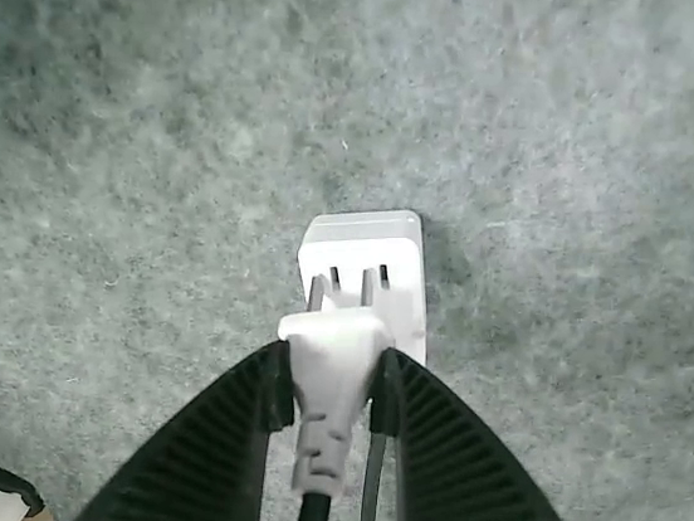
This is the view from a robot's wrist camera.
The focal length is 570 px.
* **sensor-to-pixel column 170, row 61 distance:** 13.3 cm
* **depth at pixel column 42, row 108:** 14.5 cm
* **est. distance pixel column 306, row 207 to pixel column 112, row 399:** 10.5 cm
